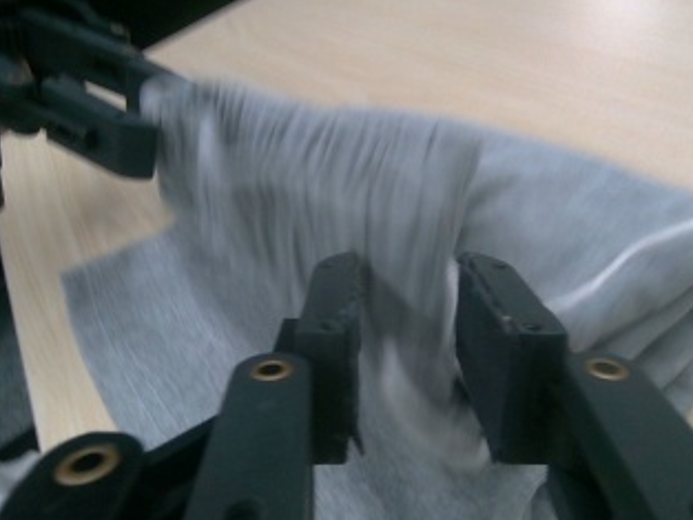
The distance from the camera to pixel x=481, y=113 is 269 millimetres.
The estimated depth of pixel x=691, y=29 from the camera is 265 millimetres.
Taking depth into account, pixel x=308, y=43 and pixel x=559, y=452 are 383 millimetres apart.
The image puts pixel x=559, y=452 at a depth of 70 millimetres.
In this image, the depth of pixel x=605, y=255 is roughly 176 millimetres.
